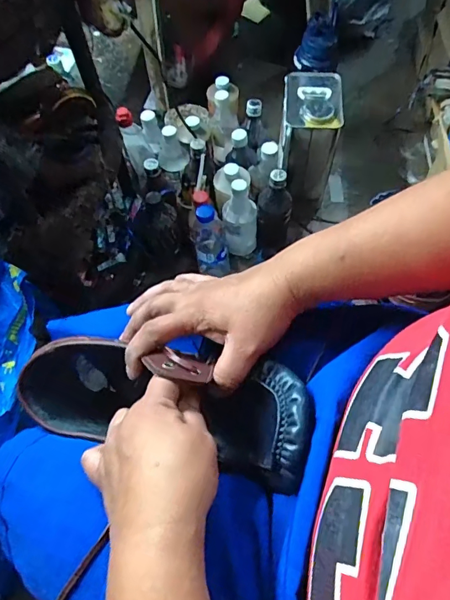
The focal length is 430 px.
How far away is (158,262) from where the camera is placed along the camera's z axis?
3.030ft

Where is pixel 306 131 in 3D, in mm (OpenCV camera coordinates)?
(152, -314, 800)

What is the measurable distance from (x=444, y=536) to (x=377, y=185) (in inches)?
38.56

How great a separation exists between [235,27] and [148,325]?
1.23 metres

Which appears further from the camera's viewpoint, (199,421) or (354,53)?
(354,53)

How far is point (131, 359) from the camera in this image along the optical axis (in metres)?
0.33

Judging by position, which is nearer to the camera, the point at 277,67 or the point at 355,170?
the point at 355,170

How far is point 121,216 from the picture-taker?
907mm

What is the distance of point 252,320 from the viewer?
0.32m

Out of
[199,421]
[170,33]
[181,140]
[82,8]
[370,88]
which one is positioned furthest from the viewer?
[370,88]

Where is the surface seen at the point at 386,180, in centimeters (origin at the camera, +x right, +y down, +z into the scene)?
(38.2, -28.2, 101.3)

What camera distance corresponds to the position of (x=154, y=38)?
94.3 centimetres

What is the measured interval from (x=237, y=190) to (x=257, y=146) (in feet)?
0.61

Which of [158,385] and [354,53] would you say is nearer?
[158,385]

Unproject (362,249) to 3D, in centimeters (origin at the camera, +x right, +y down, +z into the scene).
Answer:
(9.8, -3.6, 30.5)

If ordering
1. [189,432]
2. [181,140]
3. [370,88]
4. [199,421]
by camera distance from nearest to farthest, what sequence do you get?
[189,432] → [199,421] → [181,140] → [370,88]

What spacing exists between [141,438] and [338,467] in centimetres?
11.6

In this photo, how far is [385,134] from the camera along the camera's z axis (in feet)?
3.52

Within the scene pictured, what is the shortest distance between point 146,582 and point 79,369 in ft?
0.87

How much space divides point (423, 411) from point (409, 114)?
41.73 inches

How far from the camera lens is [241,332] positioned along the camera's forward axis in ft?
1.04

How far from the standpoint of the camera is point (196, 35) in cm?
107.4

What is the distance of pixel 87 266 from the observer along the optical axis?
33.08 inches
